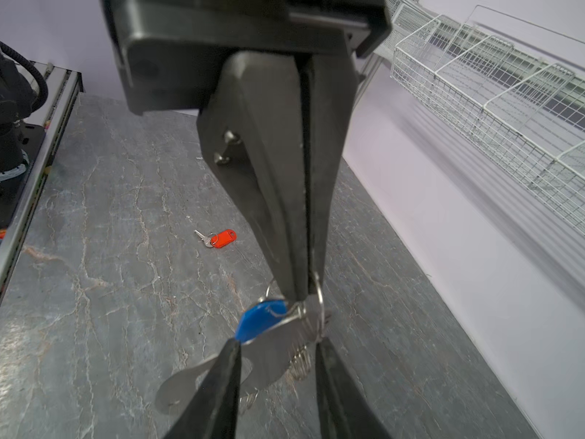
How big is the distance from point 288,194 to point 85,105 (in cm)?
60.0

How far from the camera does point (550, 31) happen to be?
0.432m

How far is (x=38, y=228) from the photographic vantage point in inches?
11.51

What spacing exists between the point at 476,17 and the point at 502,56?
10.7 centimetres

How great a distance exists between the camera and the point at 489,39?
49.5cm

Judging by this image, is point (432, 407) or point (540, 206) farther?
point (540, 206)

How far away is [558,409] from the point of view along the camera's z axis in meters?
0.448

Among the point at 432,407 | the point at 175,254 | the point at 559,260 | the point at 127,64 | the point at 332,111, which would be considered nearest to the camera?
the point at 127,64

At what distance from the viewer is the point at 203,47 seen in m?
0.064

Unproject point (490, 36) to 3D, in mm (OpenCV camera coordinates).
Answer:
(382, -332, 492)

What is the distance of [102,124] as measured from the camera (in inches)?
17.77

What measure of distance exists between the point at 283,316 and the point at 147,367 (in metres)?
0.245

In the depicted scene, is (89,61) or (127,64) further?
(89,61)

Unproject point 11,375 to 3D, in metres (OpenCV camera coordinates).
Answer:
(-0.256, 0.133, 0.212)

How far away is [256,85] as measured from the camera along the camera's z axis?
2.74 inches

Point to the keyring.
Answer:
[260,320]

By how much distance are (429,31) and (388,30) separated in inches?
25.76

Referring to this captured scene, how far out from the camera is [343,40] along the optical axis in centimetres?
8.4
